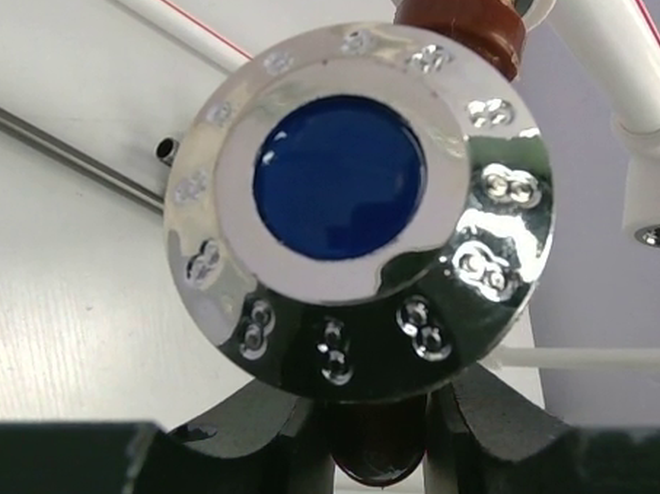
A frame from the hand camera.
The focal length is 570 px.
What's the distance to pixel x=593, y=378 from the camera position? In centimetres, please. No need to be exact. 89 centimetres
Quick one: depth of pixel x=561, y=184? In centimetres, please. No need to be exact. 90 centimetres
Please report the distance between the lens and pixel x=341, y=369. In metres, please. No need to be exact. 0.08 metres
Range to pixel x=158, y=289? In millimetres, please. 478 millimetres
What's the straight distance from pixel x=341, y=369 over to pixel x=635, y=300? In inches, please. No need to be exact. 36 inches
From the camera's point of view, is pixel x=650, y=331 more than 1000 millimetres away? No
